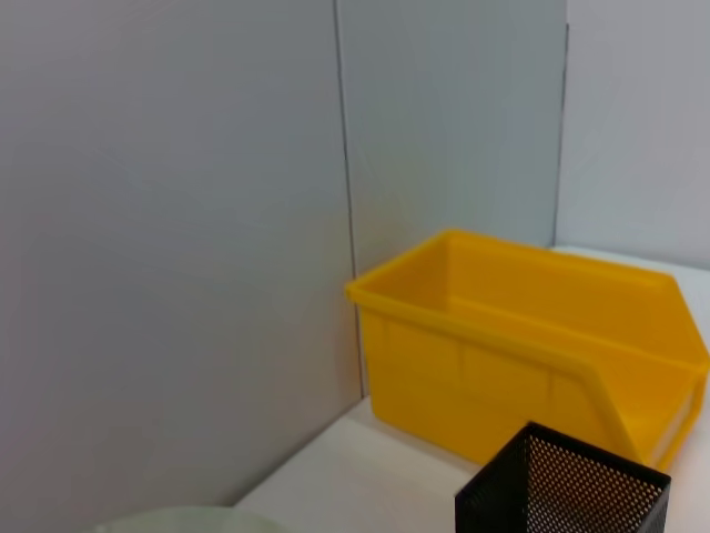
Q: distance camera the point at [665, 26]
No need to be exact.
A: 0.69 meters
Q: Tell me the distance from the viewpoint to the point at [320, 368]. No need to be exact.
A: 0.50 meters
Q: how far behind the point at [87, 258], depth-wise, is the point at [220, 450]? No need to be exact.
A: 0.10 meters
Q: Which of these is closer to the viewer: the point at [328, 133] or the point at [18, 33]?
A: the point at [18, 33]
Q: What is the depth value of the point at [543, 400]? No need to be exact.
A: 0.41 meters
